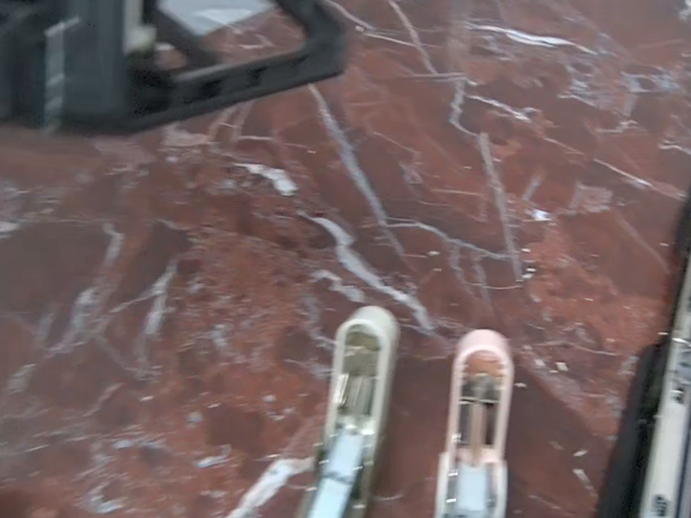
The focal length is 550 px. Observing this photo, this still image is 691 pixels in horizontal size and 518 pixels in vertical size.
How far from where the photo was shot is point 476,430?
0.761 feet

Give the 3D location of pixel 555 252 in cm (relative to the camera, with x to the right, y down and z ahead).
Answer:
(13.3, -0.3, 33.8)

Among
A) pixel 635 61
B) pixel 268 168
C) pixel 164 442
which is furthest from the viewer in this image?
pixel 635 61

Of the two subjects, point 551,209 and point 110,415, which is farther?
point 551,209

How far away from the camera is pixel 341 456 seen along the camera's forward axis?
0.812 feet

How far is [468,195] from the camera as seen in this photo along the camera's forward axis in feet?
1.243

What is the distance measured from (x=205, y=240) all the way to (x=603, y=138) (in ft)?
0.982

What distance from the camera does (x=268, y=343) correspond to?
315 millimetres

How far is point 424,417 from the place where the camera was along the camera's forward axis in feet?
0.909

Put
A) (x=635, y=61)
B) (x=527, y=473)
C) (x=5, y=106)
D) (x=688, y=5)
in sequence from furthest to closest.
1. (x=688, y=5)
2. (x=635, y=61)
3. (x=527, y=473)
4. (x=5, y=106)

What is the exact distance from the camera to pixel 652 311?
304mm

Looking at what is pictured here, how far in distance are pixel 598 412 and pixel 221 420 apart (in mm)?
192

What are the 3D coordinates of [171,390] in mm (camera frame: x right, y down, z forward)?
(-90, 66, 302)

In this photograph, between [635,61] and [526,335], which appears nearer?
[526,335]

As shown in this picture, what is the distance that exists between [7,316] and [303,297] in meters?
0.174

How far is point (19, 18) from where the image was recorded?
12.9 cm

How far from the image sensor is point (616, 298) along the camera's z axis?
0.312 m

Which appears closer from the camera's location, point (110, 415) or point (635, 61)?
point (110, 415)

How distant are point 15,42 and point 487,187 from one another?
1.003 ft

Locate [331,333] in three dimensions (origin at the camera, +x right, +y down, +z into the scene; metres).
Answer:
(-0.007, 0.040, 0.316)

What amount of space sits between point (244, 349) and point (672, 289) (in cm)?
25.2

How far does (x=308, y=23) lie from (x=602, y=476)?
22.4 centimetres

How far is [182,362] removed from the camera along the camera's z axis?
12.34 inches
